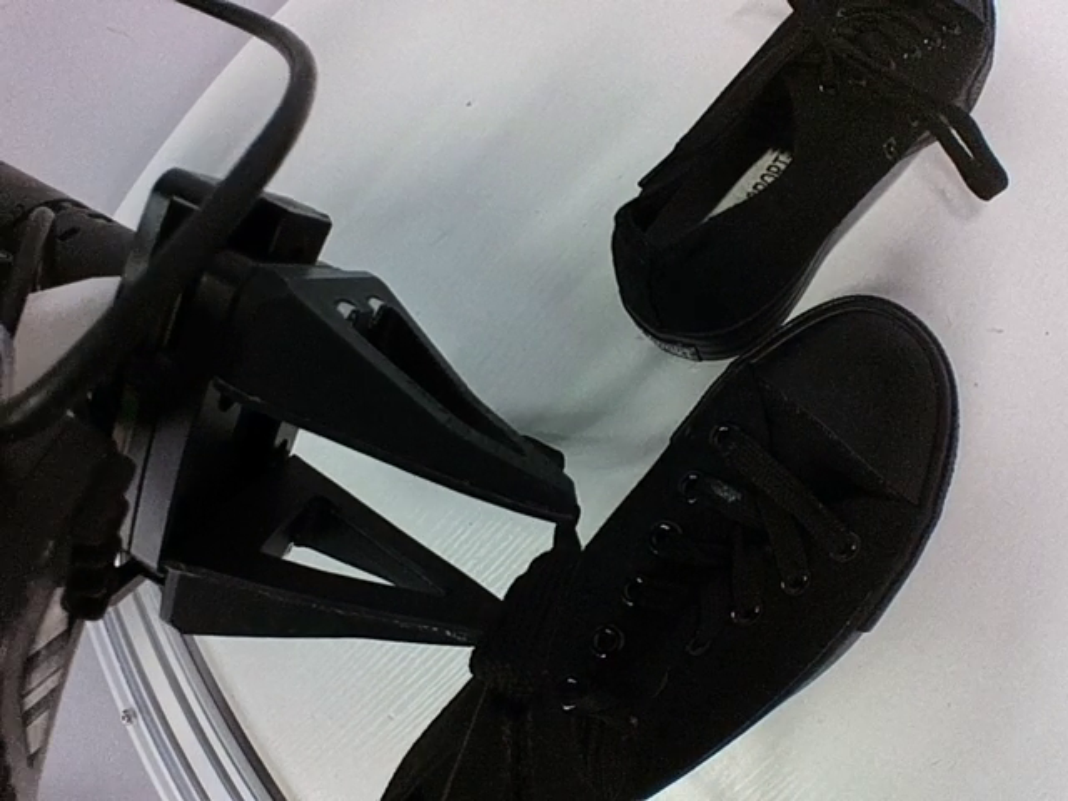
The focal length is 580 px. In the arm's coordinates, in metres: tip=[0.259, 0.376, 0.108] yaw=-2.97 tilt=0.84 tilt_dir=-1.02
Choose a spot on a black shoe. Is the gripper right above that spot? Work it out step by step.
Black shoe: pixel (861, 82)
Going straight down, the gripper lands at: (607, 651)
Error right in the image ≈ 0.104 m
Error up in the image ≈ 0.171 m
Image right, in the arm's axes = (cos(yaw), sin(yaw)) = (cos(-2.97), sin(-2.97)) = (-0.985, -0.171)
Image up, in the arm's axes = (-sin(yaw), cos(yaw)) = (0.171, -0.985)
Move = error right * image right + error up * image up = 0.104 * (-0.985, -0.171) + 0.171 * (0.171, -0.985) = (-0.073, -0.186) m
Goal = tip + move = (0.259, 0.376) + (-0.073, -0.186) = (0.186, 0.190) m
Length of the move = sqrt((-0.073)^2 + (-0.186)^2) = 0.200 m
Lined up (within 0.02 m)? 0.200 >= 0.02, so no
